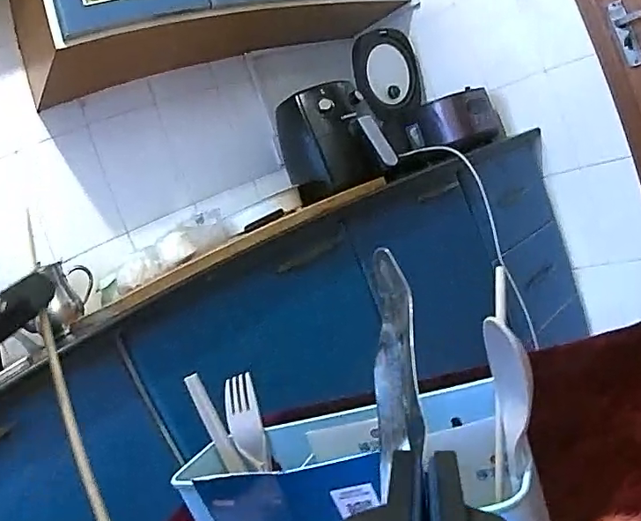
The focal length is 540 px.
Operator: Which is closest to the camera between the white spoon at <505, 370> and the blue organizer box at <241, 502>?
(a) the white spoon (b) the blue organizer box
Robot: a
Operator: Compare the depth of the metal utensil at <393, 335> and the white plastic fork at <243, 414>. Which is farther?
(a) the metal utensil (b) the white plastic fork
Robot: b
Operator: So how far away from us is the air fryer at <329, 141> in this picture?
(a) 127.1 centimeters (b) 254.1 centimeters (c) 63.6 centimeters (d) 31.8 centimeters
Robot: a
Operator: Tell me how far into the scene pixel <563, 233> sits, measured from the camera.
(a) 149.7 centimeters (b) 57.5 centimeters (c) 92.8 centimeters (d) 241.6 centimeters
Robot: a
Operator: The blue kitchen counter at <329, 264> is how far from the camera?
(a) 52.9 centimeters (b) 181.2 centimeters (c) 28.6 centimeters (d) 97.9 centimeters
Robot: d
Operator: ok so pixel <170, 150> and pixel <251, 320>, which one is further away from the camera in this shot
(a) pixel <170, 150> (b) pixel <251, 320>
Robot: a
